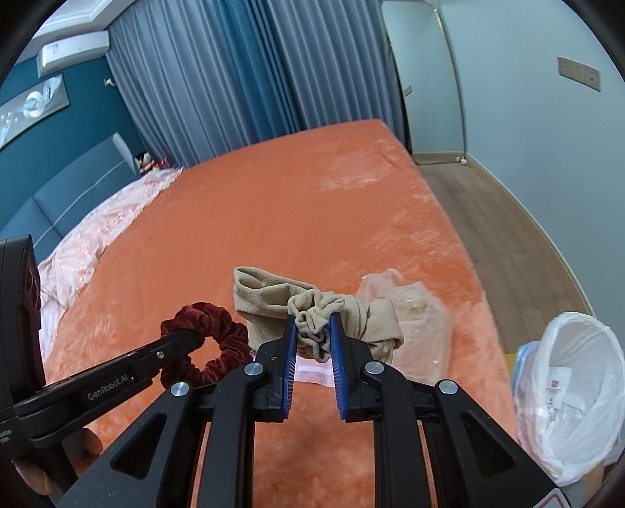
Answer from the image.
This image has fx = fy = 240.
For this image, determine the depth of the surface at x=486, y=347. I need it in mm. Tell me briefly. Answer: The camera is separated from the surface at x=486, y=347 by 262 millimeters.
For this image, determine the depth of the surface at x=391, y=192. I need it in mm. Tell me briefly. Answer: The camera is separated from the surface at x=391, y=192 by 580 millimeters.
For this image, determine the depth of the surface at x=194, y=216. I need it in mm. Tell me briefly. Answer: The camera is separated from the surface at x=194, y=216 by 816 millimeters.
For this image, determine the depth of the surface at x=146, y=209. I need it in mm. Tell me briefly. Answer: The camera is separated from the surface at x=146, y=209 by 1178 millimeters.
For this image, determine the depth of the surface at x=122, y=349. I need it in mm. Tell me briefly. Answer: The camera is separated from the surface at x=122, y=349 by 423 millimeters.
